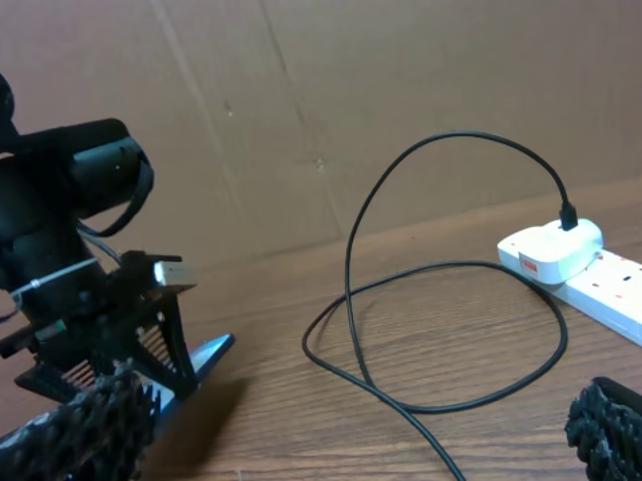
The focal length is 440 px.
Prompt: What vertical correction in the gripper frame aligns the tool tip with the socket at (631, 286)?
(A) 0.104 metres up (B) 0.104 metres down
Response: B

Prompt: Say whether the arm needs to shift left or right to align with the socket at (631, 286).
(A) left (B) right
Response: B

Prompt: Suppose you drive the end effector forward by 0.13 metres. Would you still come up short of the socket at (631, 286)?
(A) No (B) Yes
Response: B

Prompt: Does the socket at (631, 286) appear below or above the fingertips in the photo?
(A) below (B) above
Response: B

